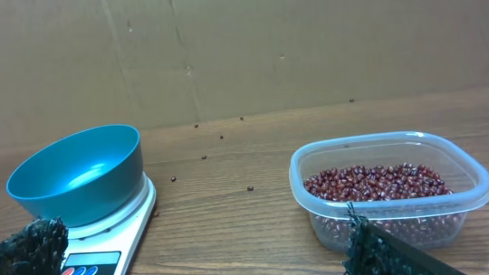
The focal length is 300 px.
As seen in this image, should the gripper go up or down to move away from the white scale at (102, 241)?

up

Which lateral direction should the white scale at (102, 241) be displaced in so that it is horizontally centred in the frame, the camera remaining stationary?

right

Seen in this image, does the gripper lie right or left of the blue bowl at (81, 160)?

right

